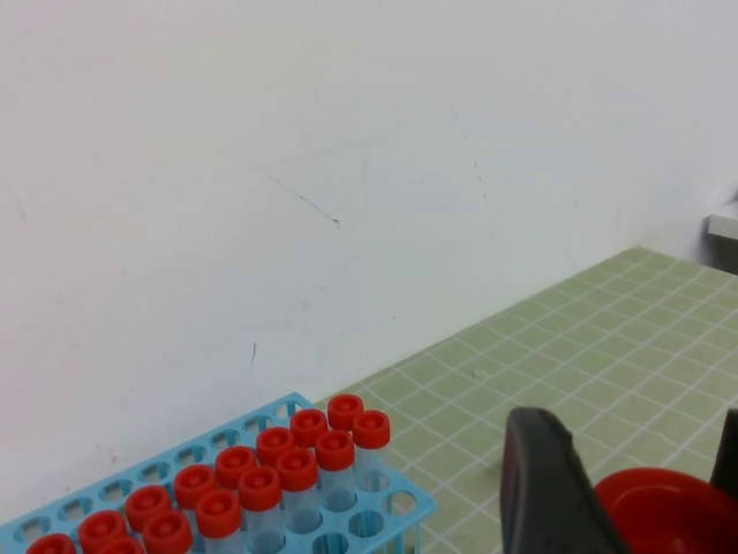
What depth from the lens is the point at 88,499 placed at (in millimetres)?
559

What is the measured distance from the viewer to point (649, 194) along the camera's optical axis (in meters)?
1.098

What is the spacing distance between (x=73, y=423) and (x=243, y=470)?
17.1 cm

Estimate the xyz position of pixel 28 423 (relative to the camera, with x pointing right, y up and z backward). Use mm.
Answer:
(-265, -107, -547)

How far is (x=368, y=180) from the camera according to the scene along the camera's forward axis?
0.698 metres

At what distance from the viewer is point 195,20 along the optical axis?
0.532 m

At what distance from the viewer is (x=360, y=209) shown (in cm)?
70.4

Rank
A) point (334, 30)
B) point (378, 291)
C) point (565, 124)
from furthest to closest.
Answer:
point (565, 124) > point (378, 291) > point (334, 30)

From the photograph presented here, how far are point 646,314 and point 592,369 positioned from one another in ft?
0.559

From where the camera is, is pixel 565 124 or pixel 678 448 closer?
pixel 678 448

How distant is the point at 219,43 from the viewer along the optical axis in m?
0.550

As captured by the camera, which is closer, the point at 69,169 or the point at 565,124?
the point at 69,169

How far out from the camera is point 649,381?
772 millimetres

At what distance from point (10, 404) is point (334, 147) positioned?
0.346 m

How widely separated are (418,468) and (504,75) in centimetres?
43.7

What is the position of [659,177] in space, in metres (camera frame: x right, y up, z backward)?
(0.448, 0.167, -1.099)

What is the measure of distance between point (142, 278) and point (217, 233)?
0.073 meters

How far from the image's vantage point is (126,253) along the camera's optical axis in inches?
21.81

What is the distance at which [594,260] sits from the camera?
1.052 m

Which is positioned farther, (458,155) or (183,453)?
(458,155)

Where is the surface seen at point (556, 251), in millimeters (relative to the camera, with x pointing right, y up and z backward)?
(257, 46, -974)

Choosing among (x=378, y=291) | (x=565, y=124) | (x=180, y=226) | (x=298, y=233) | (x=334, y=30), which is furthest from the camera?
(x=565, y=124)

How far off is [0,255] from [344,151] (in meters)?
0.309
